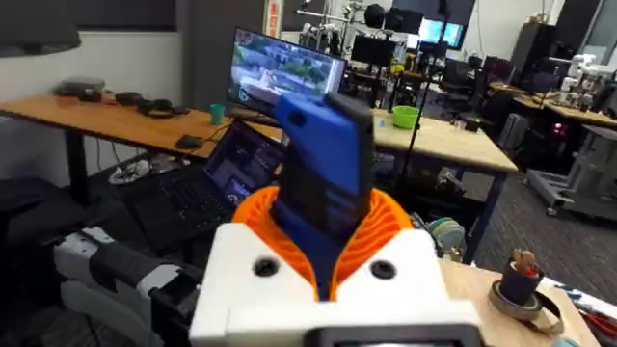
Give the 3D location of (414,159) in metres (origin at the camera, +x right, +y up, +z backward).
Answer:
(0.637, 0.056, -2.217)

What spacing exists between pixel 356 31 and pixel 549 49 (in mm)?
3288

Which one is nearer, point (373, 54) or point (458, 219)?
point (458, 219)

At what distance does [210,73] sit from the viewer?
3060 millimetres

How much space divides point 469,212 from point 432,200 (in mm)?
235

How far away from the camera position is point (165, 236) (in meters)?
0.890

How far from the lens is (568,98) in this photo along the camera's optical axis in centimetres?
444.8

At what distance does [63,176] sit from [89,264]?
2384 millimetres

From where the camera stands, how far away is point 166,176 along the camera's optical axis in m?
1.125

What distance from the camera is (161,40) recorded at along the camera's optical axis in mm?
2927

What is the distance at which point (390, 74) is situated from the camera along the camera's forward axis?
512.5cm

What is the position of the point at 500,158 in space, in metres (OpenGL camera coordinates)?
(1.202, 0.064, -2.251)

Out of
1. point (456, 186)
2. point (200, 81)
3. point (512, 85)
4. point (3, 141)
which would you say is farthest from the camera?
point (512, 85)

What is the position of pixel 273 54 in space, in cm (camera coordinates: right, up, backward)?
(-17.9, 51.9, -160.3)

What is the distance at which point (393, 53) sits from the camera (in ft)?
16.474

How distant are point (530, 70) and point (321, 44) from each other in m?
3.826

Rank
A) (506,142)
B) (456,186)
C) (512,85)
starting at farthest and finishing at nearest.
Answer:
(512,85) → (506,142) → (456,186)

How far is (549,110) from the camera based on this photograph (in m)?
4.289

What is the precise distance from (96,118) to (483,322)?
1.878 m

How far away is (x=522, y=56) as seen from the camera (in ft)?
19.792

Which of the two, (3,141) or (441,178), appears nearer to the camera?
(3,141)

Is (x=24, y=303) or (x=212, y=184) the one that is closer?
(x=212, y=184)

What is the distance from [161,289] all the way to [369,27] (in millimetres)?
5159
